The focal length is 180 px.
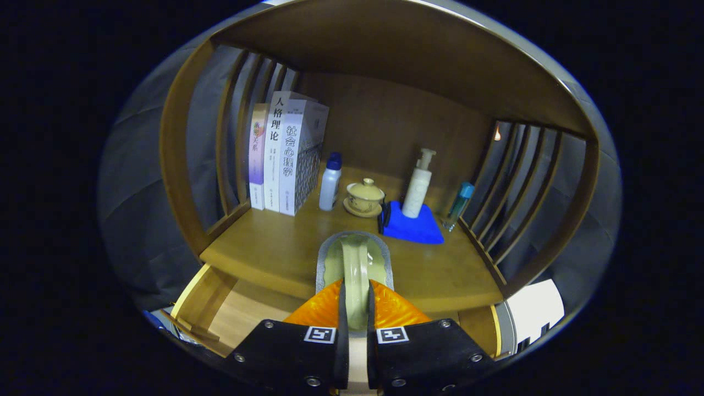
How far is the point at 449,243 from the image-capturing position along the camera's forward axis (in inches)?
13.83

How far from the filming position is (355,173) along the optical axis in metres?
0.45

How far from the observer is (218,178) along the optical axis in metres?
0.22

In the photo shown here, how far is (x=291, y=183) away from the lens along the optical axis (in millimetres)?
304

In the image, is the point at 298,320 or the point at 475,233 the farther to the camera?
the point at 475,233

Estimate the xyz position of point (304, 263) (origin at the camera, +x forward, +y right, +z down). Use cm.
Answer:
(24.4, -7.6, 9.8)

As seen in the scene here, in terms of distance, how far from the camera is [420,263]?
0.931 feet

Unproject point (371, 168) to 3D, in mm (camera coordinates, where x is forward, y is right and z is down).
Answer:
(444, 38, -107)

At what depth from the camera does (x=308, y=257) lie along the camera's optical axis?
25.7 cm

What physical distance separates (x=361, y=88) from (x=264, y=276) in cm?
46.7

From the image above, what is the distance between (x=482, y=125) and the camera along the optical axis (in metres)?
0.34

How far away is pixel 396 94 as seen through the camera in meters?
0.34

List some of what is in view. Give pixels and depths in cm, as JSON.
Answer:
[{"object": "folded blue cloth", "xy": [413, 228], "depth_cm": 34.9}, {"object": "blue cap", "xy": [334, 162], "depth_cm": 33.2}, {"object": "teal cap", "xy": [466, 191], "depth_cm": 35.2}, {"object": "saucer", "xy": [365, 214], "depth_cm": 37.5}, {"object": "spines", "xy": [283, 151], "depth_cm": 27.3}, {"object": "wooden countertop", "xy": [275, 247], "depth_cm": 25.7}]

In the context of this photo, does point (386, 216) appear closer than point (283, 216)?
No

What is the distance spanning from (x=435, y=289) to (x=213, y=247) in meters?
0.36

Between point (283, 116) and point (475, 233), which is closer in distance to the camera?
point (283, 116)

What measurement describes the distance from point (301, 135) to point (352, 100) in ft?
0.65

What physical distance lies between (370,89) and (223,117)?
32.6 centimetres
